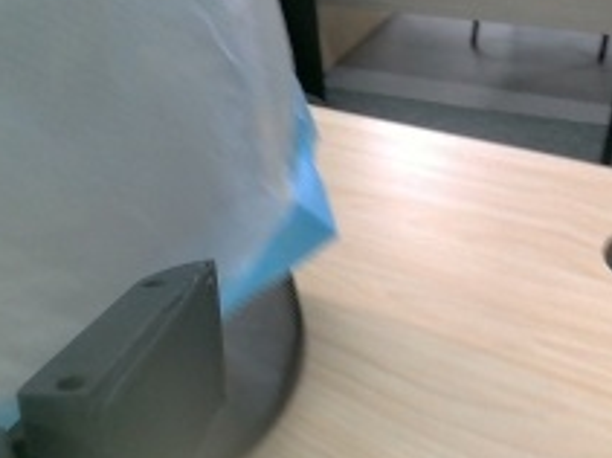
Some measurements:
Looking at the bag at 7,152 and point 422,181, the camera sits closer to the bag at 7,152.
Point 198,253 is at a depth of 21.7 centimetres.
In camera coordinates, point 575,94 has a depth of 174.4 centimetres.
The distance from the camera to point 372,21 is 229.8 centimetres.
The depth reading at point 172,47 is 18.4 centimetres.
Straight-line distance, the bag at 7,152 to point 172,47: 5.1 centimetres.
